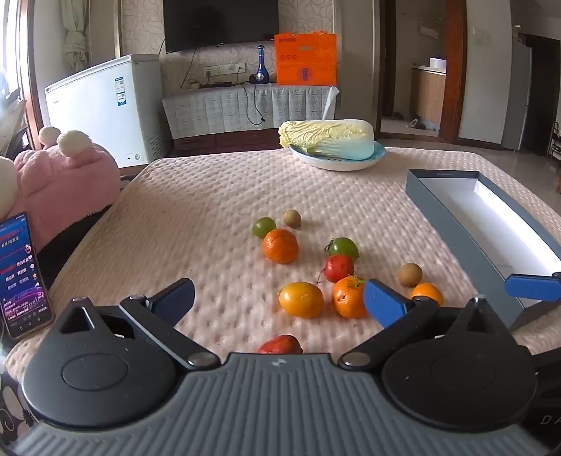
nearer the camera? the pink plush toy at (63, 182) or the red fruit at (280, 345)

the red fruit

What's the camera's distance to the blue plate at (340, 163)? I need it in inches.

17.9 inches

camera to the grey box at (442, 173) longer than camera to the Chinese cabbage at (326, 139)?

no

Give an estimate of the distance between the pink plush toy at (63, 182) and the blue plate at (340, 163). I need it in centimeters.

46.1 centimeters

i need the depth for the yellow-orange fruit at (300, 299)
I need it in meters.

0.213 meters

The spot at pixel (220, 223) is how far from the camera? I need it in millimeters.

352 millimeters

